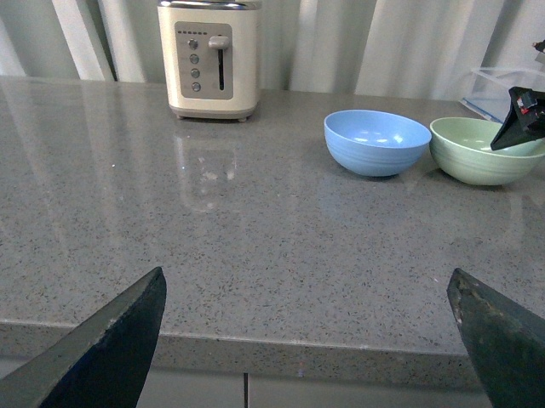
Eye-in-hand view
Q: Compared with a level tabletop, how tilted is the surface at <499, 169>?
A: 75 degrees
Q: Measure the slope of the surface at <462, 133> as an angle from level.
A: 54 degrees
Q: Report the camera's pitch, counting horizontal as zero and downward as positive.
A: 32 degrees
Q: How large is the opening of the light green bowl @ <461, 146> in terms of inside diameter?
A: 11.9 cm
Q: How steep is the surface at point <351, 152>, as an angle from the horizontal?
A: 75 degrees
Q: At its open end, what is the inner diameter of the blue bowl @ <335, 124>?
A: 12.6 cm
